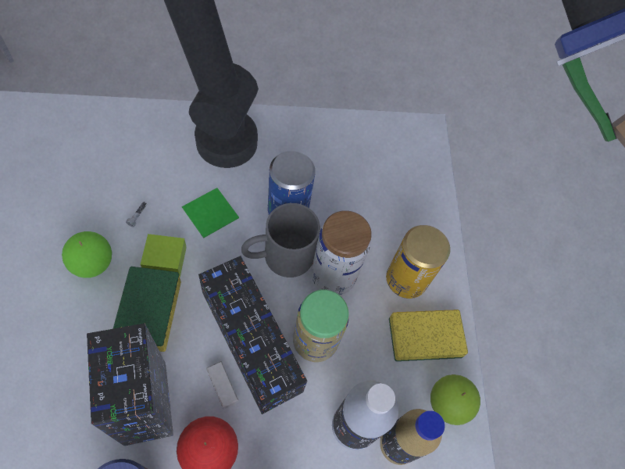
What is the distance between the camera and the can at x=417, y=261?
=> 776 mm
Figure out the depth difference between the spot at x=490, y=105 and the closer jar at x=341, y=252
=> 1172 mm
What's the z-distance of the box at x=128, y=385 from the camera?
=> 617 mm
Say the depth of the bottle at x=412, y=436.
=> 659 mm
